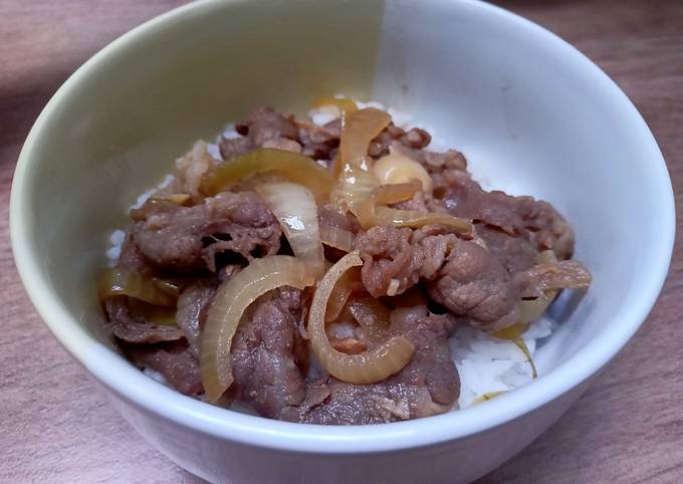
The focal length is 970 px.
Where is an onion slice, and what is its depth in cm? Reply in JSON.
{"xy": [235, 309], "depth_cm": 22.8}
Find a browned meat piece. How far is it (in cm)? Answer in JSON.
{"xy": [395, 390], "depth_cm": 22.8}
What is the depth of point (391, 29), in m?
0.298
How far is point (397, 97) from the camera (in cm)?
31.6
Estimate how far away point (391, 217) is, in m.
0.250
